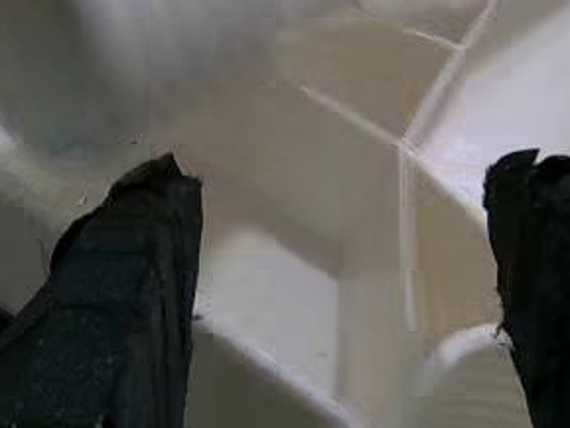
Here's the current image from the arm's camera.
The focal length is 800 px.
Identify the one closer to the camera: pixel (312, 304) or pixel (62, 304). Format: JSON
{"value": "pixel (62, 304)"}

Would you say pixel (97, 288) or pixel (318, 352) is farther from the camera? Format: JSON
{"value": "pixel (318, 352)"}

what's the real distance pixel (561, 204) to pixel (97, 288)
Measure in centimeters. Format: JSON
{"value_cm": 4.7}

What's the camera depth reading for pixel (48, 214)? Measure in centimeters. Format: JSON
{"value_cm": 11.1}

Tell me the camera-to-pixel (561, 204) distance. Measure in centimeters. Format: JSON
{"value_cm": 8.4}

